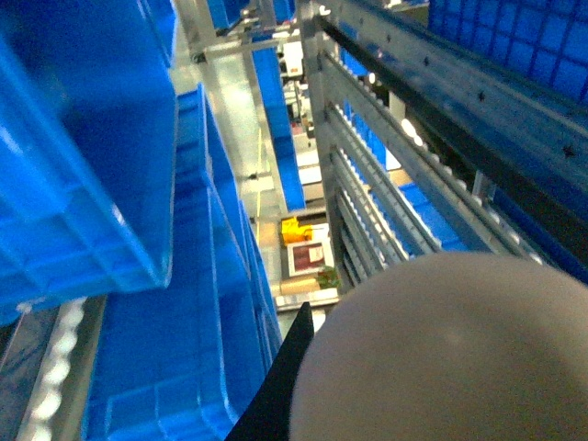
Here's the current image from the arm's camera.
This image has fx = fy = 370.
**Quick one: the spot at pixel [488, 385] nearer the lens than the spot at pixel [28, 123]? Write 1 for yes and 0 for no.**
1

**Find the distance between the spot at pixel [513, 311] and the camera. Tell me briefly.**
Close to 6.8 cm.

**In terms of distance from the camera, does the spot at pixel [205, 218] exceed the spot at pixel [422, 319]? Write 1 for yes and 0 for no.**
1

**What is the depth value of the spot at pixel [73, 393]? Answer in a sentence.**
I'd estimate 43.2 cm.

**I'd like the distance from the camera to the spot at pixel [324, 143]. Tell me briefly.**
Approximately 112.4 cm.

